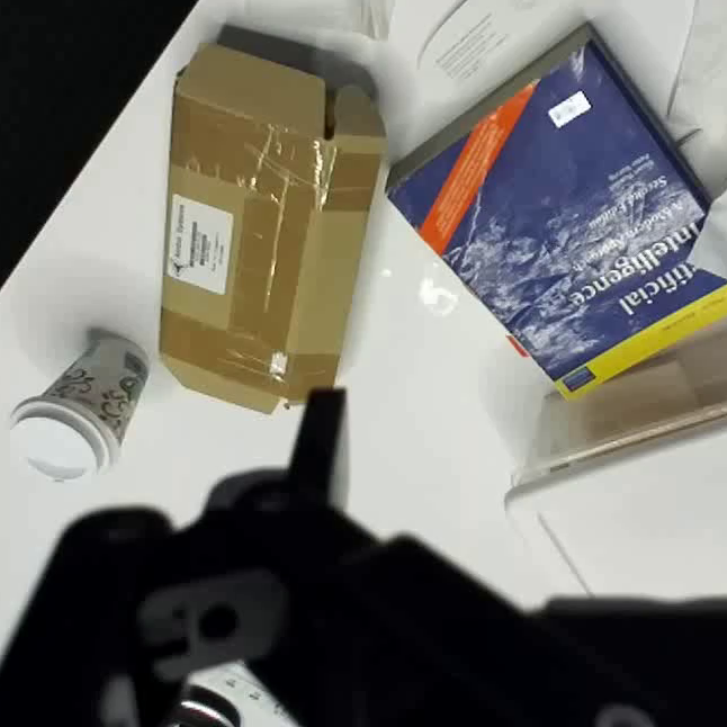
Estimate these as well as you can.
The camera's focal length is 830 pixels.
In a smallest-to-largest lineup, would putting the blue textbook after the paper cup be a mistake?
no

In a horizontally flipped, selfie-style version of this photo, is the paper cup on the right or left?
right

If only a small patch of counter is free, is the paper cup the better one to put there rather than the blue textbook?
yes

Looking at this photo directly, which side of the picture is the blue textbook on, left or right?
right

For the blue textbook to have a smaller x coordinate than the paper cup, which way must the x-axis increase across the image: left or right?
left

